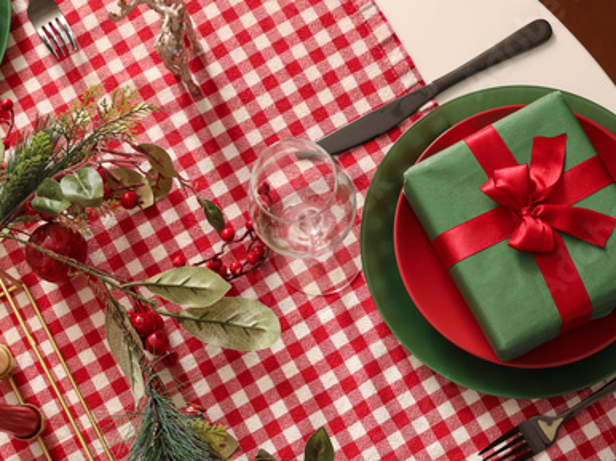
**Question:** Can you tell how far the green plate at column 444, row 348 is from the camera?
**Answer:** 94.0 cm

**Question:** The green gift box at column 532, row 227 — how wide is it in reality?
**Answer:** 17.3 cm

